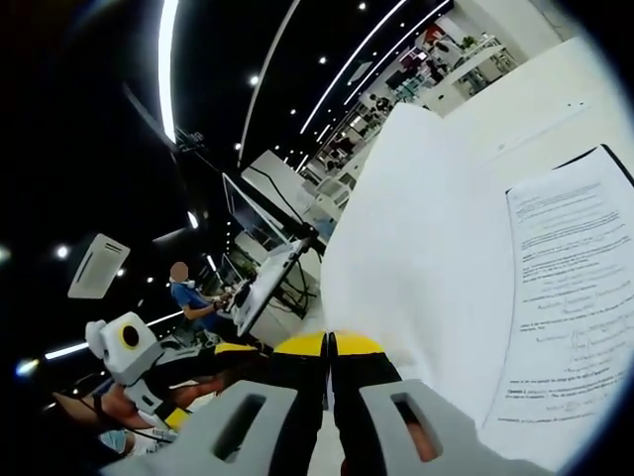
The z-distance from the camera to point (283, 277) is 0.455 m.
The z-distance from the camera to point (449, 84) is 1.330 m.
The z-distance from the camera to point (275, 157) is 4.781 m.
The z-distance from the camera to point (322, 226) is 4.153 m.
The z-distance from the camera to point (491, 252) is 0.174 m.
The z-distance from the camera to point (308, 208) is 4.320 m.
